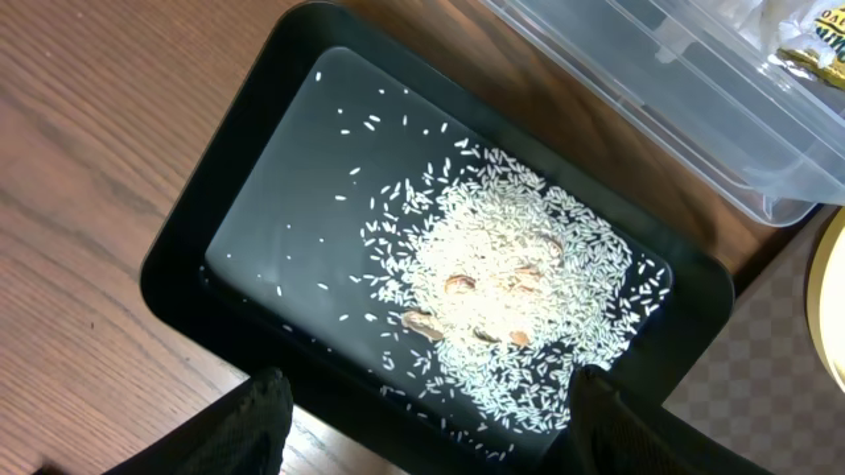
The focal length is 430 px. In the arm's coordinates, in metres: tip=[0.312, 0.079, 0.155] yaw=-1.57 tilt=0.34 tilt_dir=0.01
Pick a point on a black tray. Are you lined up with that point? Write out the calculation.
Black tray: at (321, 41)
Going straight down, the gripper lands at: (425, 262)
Gap right in the picture: about -0.059 m
Gap up in the picture: about 0.124 m
Picture right, in the arm's axes = (cos(yaw), sin(yaw)) = (cos(-1.57), sin(-1.57)) = (0.001, -1.000)
Picture up, in the arm's axes = (-sin(yaw), cos(yaw)) = (1.000, 0.001)
Move = gap right * picture right + gap up * picture up = -0.059 * (0.001, -1.000) + 0.124 * (1.000, 0.001) = (0.124, 0.059) m
New position = tip + move = (0.312, 0.079) + (0.124, 0.059) = (0.436, 0.138) m
Distance to move = sqrt(0.124^2 + 0.059^2) = 0.137 m
Lined up (within 0.02 m)? 0.137 >= 0.02, so no
